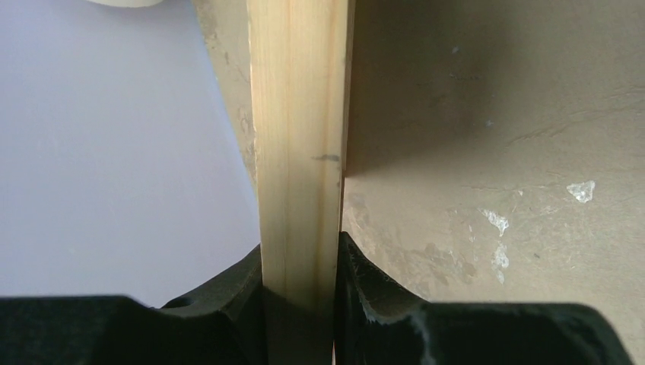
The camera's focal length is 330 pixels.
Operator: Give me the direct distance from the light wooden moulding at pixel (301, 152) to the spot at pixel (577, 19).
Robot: approximately 24 cm
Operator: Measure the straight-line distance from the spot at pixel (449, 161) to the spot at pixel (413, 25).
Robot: approximately 13 cm
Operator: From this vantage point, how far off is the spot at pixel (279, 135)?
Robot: approximately 8 cm
